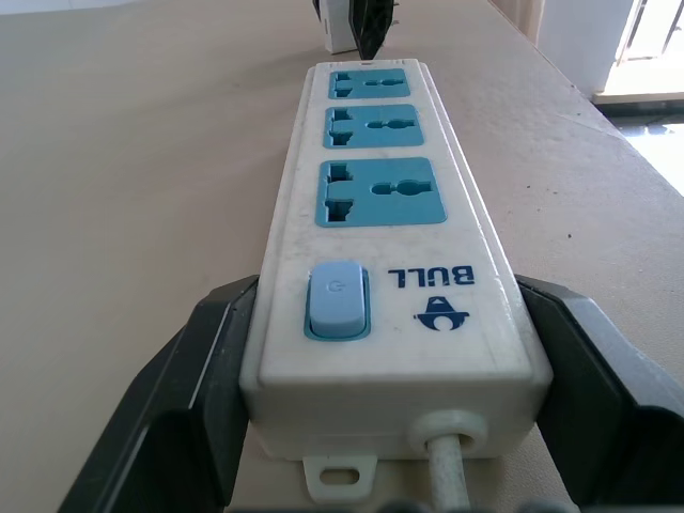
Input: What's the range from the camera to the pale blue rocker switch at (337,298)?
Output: 3.3 inches.
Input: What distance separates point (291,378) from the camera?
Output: 2.9 inches.
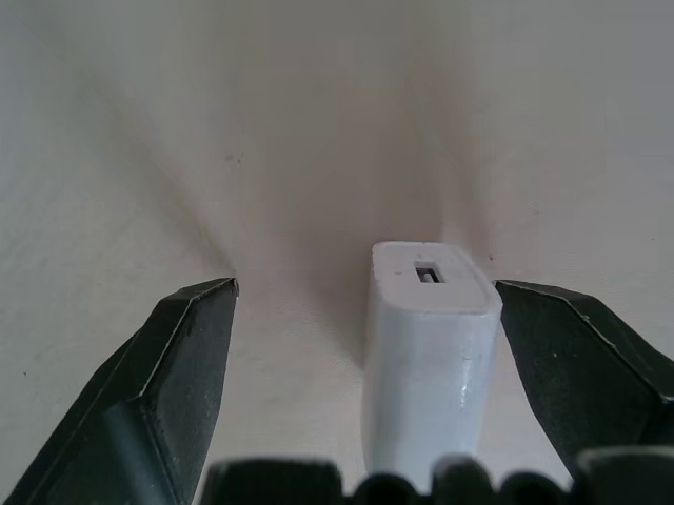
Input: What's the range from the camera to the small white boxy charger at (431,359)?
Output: 3.1 inches.
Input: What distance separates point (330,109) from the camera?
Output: 3.8 inches.
